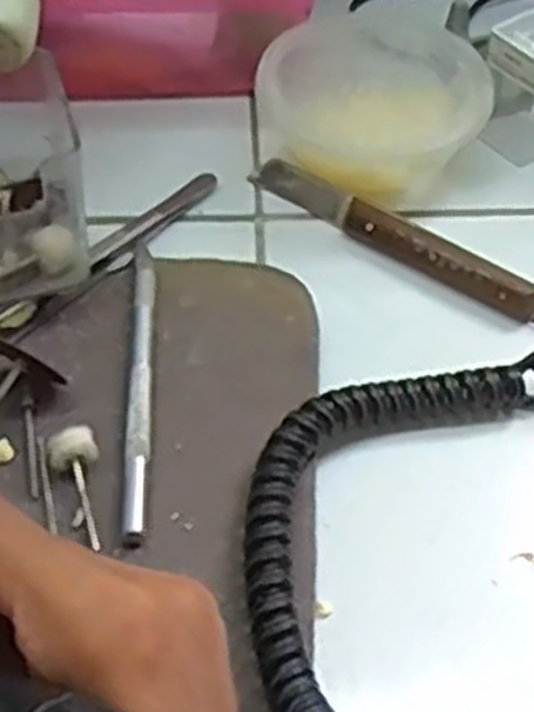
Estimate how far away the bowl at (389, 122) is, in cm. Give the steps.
Opposite edges: (255, 108), (493, 108)
Real span parallel to the image plane ≈ 11.0 cm
Apparent span = 493 - 255 = 238 px
Focal length ≈ 1010 px
Depth = focal length · real span / apparent span = 1010 · 11.0 / 238 = 46.7 cm
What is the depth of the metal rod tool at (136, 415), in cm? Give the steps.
Opposite edges: (147, 245), (132, 550)
Real span parallel to the image plane ≈ 11.0 cm
Apparent span = √((147 - 132)² + (550 - 245)²) = 305 px
Depth = focal length · real span / apparent span = 1010 · 11.0 / 305 = 36.4 cm
